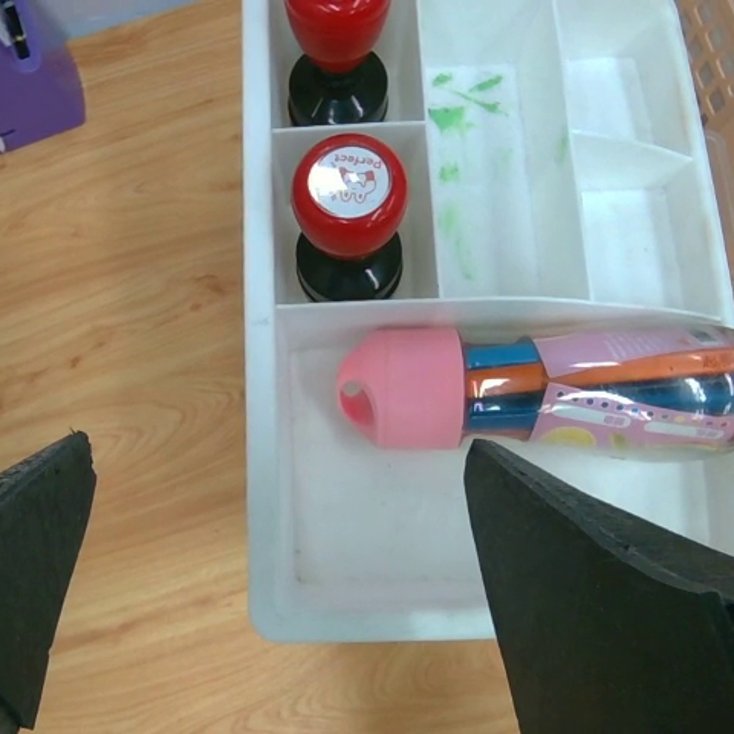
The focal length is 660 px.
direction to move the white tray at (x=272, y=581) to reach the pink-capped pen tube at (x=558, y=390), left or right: right
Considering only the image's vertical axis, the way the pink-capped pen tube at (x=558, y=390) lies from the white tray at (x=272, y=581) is up.
